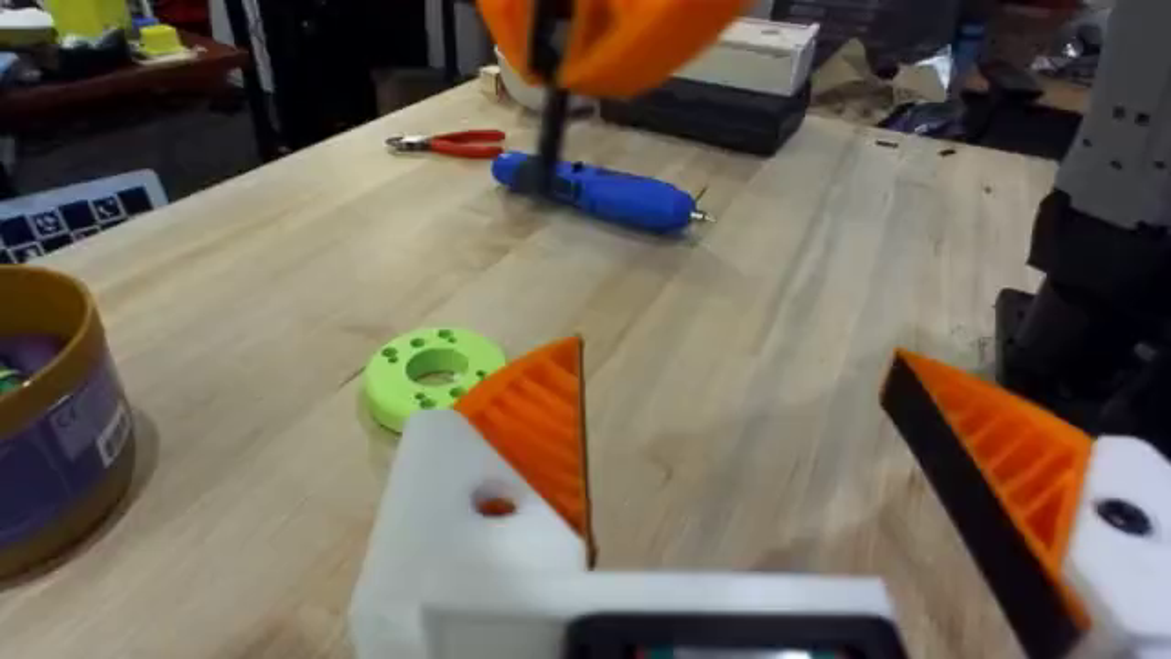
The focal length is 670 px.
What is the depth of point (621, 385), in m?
0.44
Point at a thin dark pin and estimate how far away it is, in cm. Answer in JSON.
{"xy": [551, 118], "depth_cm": 11.4}
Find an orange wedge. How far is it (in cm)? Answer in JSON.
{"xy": [540, 431], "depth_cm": 16.0}
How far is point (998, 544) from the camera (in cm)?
15.1
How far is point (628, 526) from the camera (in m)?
0.35
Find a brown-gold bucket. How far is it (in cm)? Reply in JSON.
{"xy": [46, 440], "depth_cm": 28.4}
